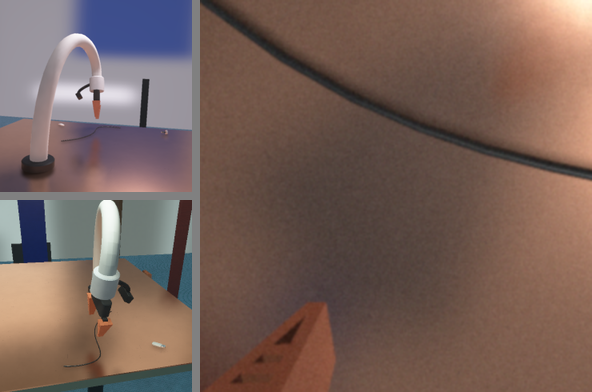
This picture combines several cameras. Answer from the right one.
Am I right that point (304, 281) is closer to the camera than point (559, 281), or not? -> No.
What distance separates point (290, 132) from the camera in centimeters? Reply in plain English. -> 19.5 centimetres, roughly.
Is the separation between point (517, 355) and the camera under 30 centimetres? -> Yes.
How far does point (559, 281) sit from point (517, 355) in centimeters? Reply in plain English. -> Roughly 4.1 centimetres.
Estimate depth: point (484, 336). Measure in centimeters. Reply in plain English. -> Roughly 20.7 centimetres.
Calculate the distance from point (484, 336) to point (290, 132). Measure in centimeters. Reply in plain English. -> Around 10.2 centimetres, point to point.
